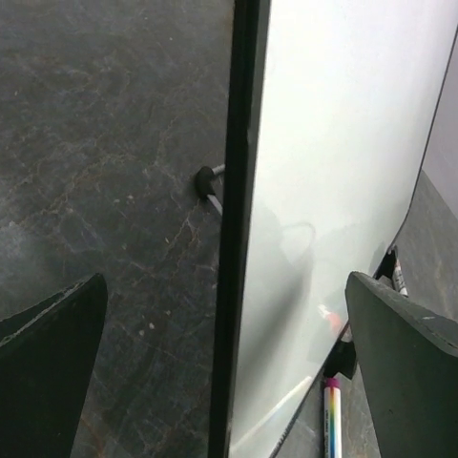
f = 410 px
the whiteboard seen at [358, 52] ahead of fingertips along the tool axis	2 in
the marker seen at [330, 414] depth from viewpoint	10 in
the whiteboard lateral offset from jaws	2 in to the right
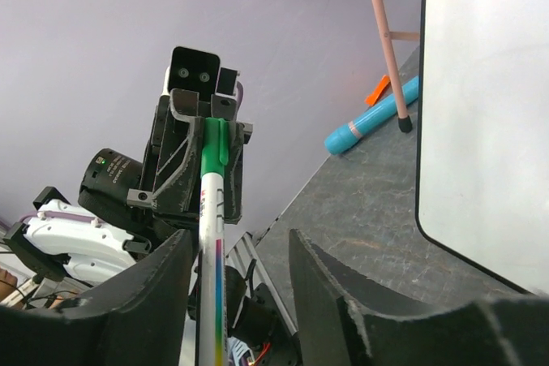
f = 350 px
the whiteboard seen at [504, 142] ahead of fingertips along the tool axis	5 in
the whiteboard seen at [504, 142] lateral offset from jaws	8 in to the right
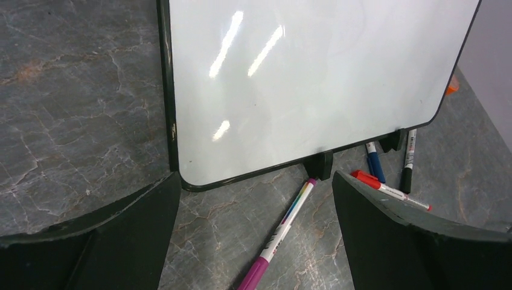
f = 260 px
the whiteboard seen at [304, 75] ahead of fingertips along the tool axis	4 in
